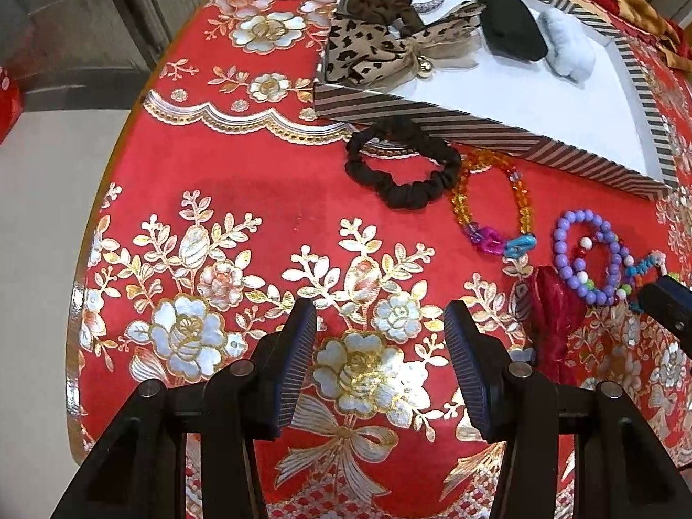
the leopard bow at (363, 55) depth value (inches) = 7.2
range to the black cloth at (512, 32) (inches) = 8.6
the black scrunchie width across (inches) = 2.5
